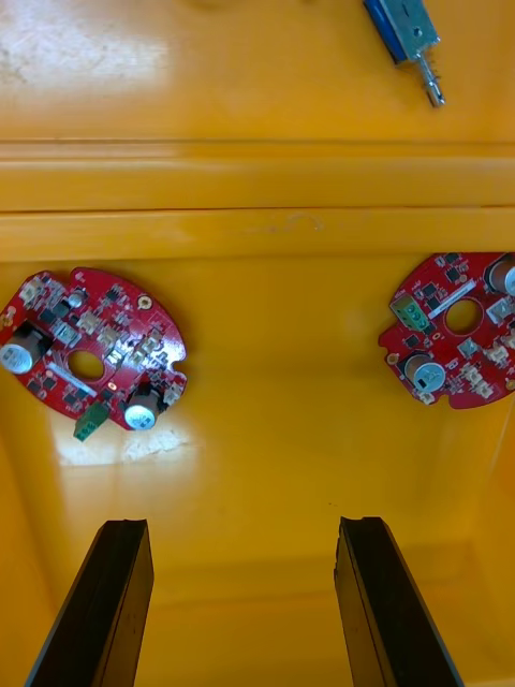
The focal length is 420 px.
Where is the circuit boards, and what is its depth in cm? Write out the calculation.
Position in the image: (97, 349)
Edges: (25, 281), (161, 412)
Span in the image = √((161 − 25)² + (412 − 281)²) = 189 px
Actual span ≈ 8.9 cm
Distance = focal length × actual span / span in the image = 420 × 8.9 / 189 = 19.8 cm
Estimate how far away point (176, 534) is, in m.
0.277
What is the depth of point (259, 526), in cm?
28.0
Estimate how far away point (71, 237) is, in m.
0.133
